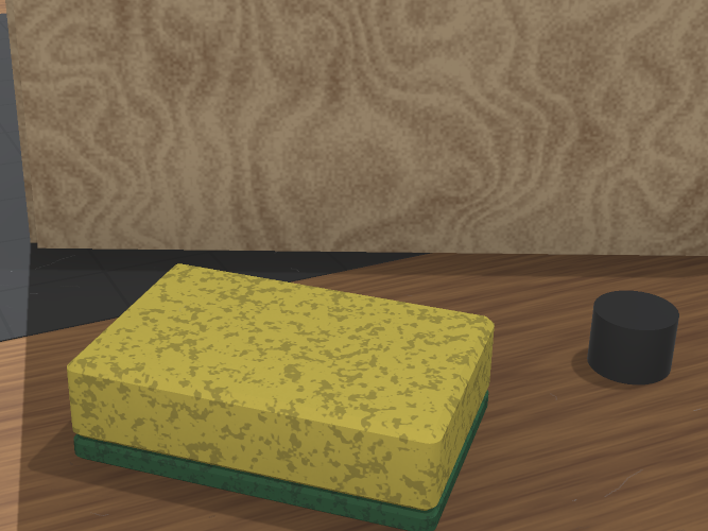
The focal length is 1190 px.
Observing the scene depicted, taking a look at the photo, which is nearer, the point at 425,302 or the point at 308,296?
the point at 308,296

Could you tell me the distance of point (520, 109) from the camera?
0.395m

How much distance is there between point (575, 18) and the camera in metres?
0.382

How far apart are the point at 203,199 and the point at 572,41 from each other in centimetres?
13.4

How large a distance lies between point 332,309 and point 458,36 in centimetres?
11.4

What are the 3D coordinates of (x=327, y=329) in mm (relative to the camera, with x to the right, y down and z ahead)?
(-7, 17, 310)

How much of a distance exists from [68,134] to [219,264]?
0.066 metres

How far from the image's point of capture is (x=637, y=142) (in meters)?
0.401

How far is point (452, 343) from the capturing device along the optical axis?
305 millimetres

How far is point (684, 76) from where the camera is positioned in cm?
39.1

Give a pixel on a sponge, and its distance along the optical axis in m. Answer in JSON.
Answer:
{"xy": [287, 394], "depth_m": 0.281}

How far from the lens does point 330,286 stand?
394mm

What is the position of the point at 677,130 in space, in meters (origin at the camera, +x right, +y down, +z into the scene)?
(0.109, -0.046, 0.399)

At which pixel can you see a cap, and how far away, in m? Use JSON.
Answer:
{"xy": [633, 337], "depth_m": 0.335}

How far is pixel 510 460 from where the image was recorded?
1.009ft

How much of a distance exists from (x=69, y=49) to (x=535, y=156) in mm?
158

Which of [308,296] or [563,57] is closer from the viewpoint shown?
[308,296]

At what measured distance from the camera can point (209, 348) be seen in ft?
0.983
